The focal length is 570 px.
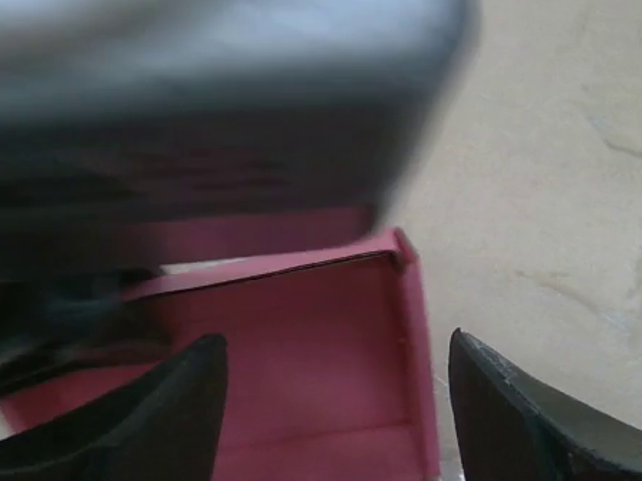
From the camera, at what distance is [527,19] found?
0.306 m

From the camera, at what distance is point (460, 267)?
232 millimetres

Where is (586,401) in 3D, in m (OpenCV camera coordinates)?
(0.095, 0.057, 0.194)

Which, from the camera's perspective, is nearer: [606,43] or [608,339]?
[608,339]

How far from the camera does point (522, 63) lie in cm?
28.9

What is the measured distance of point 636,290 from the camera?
0.213 metres

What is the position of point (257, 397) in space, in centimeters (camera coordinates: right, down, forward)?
(-2.2, 5.4, 19.2)

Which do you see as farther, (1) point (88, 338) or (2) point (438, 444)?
(2) point (438, 444)

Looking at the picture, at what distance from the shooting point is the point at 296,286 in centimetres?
16.8

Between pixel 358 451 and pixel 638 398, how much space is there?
101 mm

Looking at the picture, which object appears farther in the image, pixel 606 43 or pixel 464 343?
pixel 606 43

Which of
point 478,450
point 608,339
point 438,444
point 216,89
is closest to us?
point 216,89

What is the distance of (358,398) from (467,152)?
0.132 meters

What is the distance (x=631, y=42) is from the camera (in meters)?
0.284

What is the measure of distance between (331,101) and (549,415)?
6.7 centimetres

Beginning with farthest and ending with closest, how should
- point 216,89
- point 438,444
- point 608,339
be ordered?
point 608,339
point 438,444
point 216,89

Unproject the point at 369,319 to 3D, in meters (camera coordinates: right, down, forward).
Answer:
(0.015, 0.025, 0.175)

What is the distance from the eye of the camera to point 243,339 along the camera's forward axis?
18.1 cm

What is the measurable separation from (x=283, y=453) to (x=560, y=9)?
0.881 ft

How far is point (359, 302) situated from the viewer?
0.558 feet

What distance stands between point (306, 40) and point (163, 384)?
3.17 inches

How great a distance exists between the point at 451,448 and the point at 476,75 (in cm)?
18.7

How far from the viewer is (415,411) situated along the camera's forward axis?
186mm
